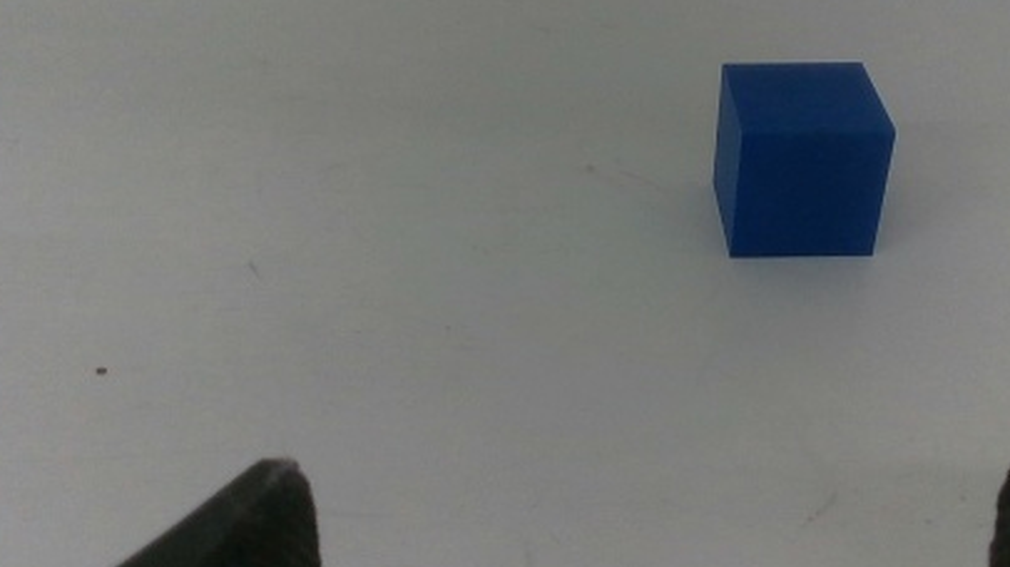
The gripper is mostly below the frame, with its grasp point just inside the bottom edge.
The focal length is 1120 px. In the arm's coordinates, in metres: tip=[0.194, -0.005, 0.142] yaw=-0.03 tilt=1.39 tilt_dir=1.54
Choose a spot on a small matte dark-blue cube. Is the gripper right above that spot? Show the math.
Small matte dark-blue cube: at (807, 133)
Spot straight below the gripper: below the image
Error right in the image: about 0.063 m
Error up in the image: about 0.251 m
Image right, in the arm's axes = (cos(yaw), sin(yaw)) = (cos(-0.03), sin(-0.03)) = (1.000, -0.030)
Image up, in the arm's axes = (-sin(yaw), cos(yaw)) = (0.030, 1.000)
Move = error right * image right + error up * image up = 0.063 * (1.000, -0.030) + 0.251 * (0.030, 1.000) = (0.071, 0.249) m
New position = tip + move = (0.194, -0.005) + (0.071, 0.249) = (0.265, 0.244) m
Distance to move = sqrt(0.071^2 + 0.249^2) = 0.259 m
Lined up (within 0.02 m)? 0.259 >= 0.02, so no
